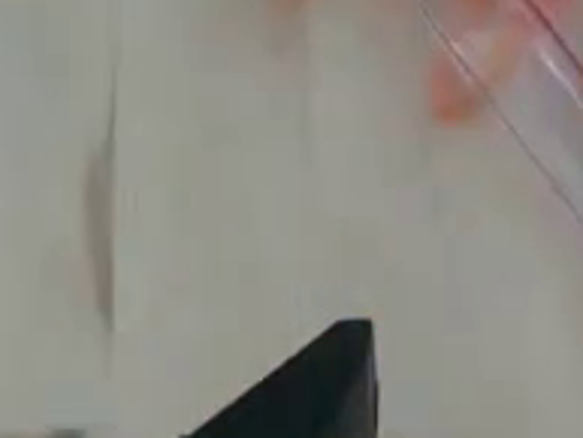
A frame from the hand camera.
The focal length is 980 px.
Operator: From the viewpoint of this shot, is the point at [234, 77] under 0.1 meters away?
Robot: no
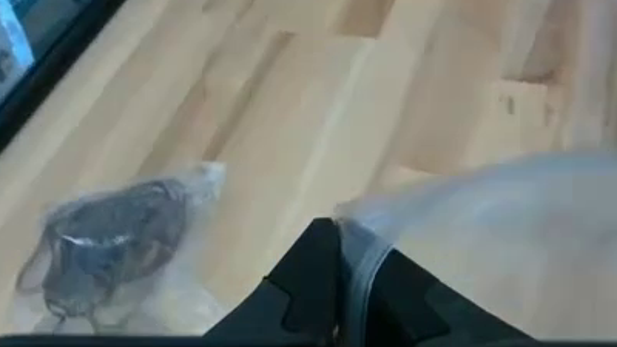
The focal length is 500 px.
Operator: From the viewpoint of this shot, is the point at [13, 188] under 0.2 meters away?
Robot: no
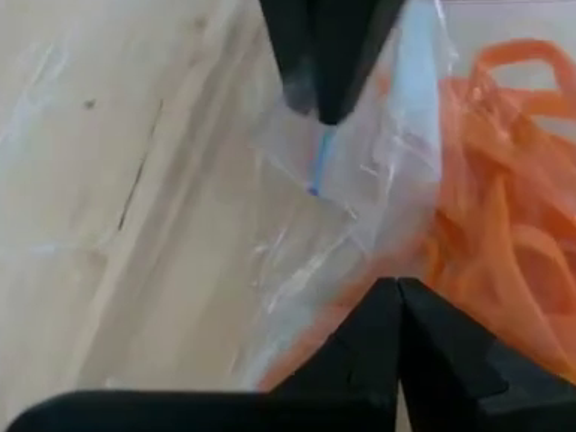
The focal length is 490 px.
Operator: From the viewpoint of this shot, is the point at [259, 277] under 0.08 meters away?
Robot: no
